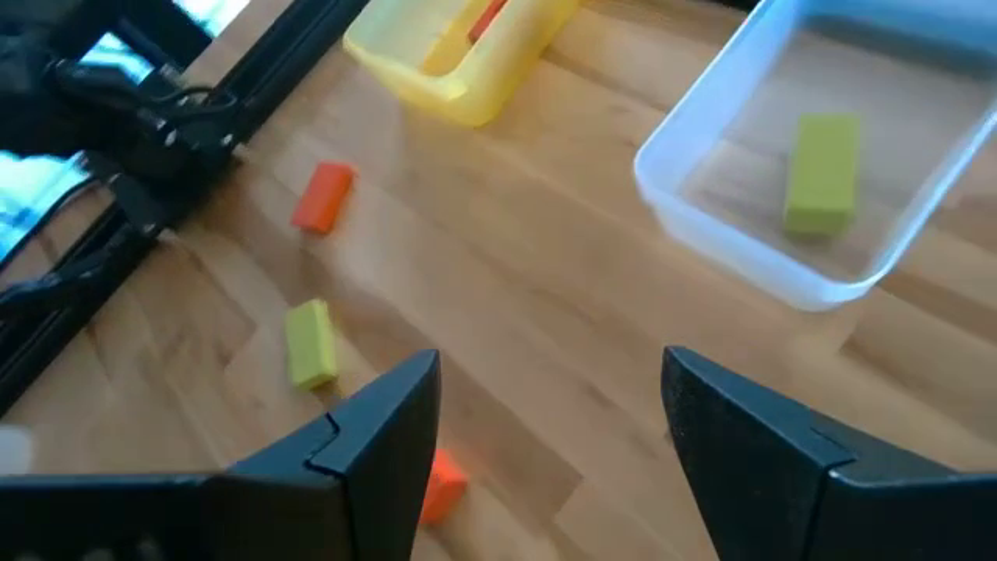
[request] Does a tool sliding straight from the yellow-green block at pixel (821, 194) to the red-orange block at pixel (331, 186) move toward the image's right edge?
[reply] no
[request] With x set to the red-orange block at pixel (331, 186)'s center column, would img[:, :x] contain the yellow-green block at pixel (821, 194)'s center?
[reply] no
